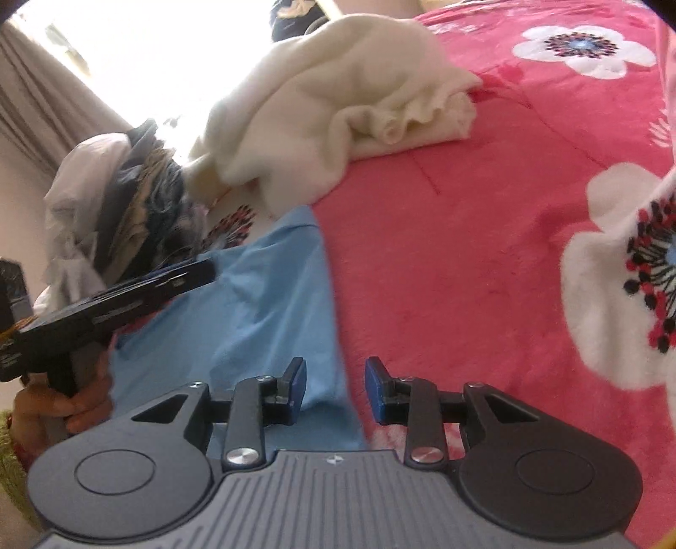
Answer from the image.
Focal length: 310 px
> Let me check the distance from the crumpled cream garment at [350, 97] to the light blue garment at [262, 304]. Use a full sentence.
The 3D distance between the crumpled cream garment at [350, 97] and the light blue garment at [262, 304] comes to 228 millimetres.
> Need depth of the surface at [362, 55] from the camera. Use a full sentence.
The camera is separated from the surface at [362, 55] by 265 millimetres.
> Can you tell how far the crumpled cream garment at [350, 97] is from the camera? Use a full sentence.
The range from the camera to the crumpled cream garment at [350, 97] is 286 millimetres.
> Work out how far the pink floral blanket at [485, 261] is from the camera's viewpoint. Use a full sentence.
The depth of the pink floral blanket at [485, 261] is 182 millimetres.
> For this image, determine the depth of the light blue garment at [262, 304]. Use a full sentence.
The z-distance from the camera to the light blue garment at [262, 304] is 257 millimetres.
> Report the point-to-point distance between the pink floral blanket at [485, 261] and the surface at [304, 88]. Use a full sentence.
Taking depth into account, the pink floral blanket at [485, 261] and the surface at [304, 88] are 260 millimetres apart.
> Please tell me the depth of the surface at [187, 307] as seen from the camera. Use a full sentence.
The distance from the camera to the surface at [187, 307] comes out to 326 millimetres.
